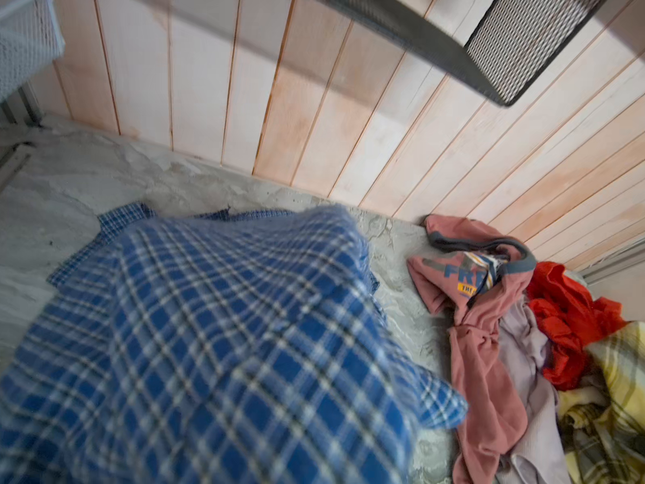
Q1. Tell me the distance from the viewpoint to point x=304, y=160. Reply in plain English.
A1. The camera sees point x=304, y=160 at a depth of 425mm.

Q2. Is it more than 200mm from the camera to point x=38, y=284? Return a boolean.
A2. True

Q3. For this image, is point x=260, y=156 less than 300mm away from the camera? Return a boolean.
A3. False

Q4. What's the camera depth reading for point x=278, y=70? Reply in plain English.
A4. The distance between the lens and point x=278, y=70 is 334mm.

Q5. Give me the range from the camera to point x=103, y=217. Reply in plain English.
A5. The distance between the lens and point x=103, y=217 is 259mm.

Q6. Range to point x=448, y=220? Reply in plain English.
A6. The z-distance from the camera to point x=448, y=220 is 528mm.

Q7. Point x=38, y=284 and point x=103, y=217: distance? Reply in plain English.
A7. A straight line from point x=38, y=284 to point x=103, y=217 would be 78mm long.

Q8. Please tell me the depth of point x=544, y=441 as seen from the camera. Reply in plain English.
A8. As far as I can tell, point x=544, y=441 is 294mm from the camera.

